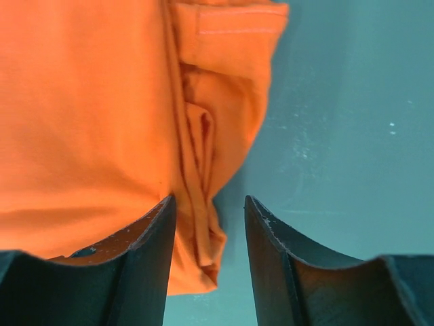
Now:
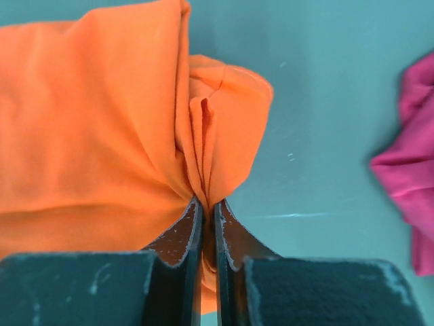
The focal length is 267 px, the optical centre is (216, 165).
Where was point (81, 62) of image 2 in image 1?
out of view
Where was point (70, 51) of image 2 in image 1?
out of view
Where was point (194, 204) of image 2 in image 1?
on the gripper
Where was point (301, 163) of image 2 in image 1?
[404, 138]
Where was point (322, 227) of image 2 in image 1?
[410, 233]
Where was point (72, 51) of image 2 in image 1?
out of view
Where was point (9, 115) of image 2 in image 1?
out of view
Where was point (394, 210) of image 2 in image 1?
out of view
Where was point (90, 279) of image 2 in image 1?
on the gripper
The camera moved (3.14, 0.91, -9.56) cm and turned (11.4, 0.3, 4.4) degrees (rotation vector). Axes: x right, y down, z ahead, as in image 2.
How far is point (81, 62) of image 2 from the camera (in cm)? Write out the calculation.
Match in image 1: out of view, so can't triangulate
Estimated depth ≈ 15.8 cm
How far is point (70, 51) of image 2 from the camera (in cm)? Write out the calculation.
Match in image 1: out of view, so can't triangulate
Estimated depth ≈ 15.7 cm
